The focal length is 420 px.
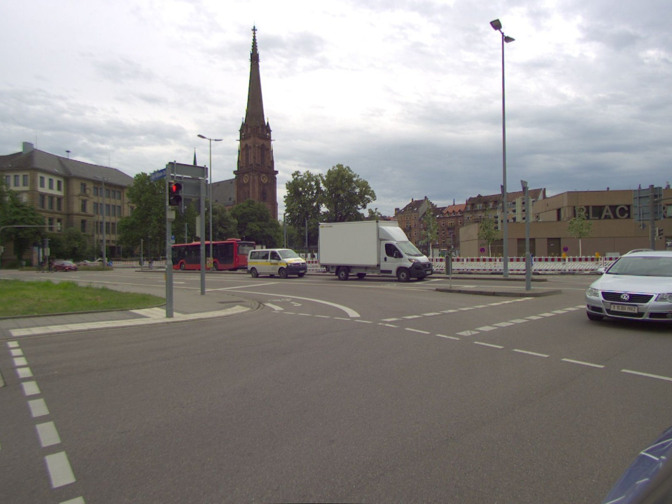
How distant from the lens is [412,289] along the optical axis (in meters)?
17.8

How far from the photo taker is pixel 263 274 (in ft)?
94.3

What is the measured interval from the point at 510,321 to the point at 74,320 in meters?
9.50

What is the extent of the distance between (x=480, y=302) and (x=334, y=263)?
13.0 metres

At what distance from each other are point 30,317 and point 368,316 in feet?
25.6

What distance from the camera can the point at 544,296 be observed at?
43.2 ft

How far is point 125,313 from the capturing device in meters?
10.4

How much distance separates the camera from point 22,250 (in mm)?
75565

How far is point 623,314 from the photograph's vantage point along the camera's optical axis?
827 centimetres

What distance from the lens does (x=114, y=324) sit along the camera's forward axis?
331 inches

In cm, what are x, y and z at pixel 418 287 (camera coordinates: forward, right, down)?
(1884, 368, 151)

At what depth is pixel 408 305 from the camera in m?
12.0

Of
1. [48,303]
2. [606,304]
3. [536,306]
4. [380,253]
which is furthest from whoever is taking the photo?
[380,253]

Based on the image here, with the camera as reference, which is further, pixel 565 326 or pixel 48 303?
pixel 48 303

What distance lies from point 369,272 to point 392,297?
8399 mm

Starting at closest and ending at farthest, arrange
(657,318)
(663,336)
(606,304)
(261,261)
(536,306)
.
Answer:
(663,336) < (657,318) < (606,304) < (536,306) < (261,261)

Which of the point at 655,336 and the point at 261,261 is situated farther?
the point at 261,261

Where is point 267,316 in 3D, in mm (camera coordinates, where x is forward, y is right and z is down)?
(9977, -1655, 1503)

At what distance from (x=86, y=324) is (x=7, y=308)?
12.6 feet

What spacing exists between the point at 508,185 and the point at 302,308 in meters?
14.4

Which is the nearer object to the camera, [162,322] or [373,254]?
[162,322]

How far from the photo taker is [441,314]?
9.90m

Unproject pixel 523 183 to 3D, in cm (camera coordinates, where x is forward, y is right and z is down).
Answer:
(1466, 647, -229)
